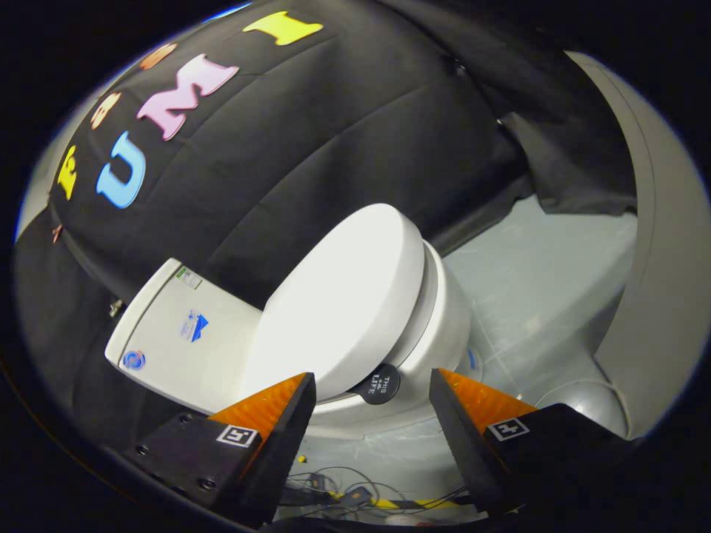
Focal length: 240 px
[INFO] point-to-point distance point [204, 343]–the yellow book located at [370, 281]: Not in the image.
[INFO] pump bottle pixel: Pump bottle not visible.
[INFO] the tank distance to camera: 39.7 centimeters.
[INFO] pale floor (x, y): [542, 274]
